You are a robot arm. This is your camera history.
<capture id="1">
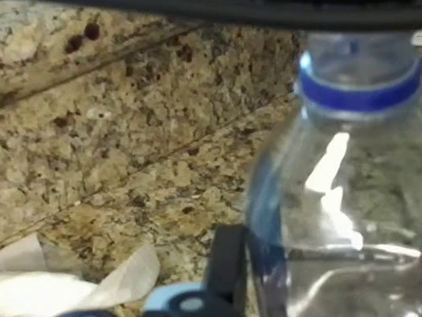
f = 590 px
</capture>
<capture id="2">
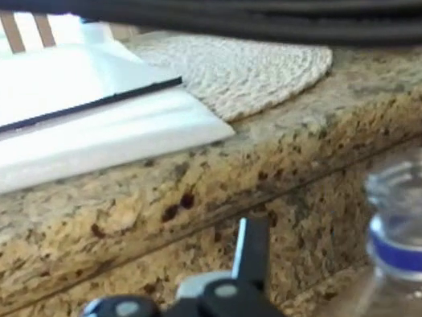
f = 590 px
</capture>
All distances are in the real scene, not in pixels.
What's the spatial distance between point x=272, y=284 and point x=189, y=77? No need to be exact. 21 centimetres
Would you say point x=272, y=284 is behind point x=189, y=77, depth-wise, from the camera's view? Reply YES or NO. NO
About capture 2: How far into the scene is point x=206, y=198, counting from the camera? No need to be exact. 33 centimetres
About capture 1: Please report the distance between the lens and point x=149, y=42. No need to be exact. 34 centimetres
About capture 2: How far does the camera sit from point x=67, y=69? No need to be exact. 57 centimetres
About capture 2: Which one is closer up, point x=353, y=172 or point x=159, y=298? point x=159, y=298
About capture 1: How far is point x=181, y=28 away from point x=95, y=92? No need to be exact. 6 centimetres
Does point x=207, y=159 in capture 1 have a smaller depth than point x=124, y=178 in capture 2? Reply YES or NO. NO
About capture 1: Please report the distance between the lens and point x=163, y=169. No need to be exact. 39 centimetres
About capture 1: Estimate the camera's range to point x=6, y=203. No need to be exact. 34 centimetres
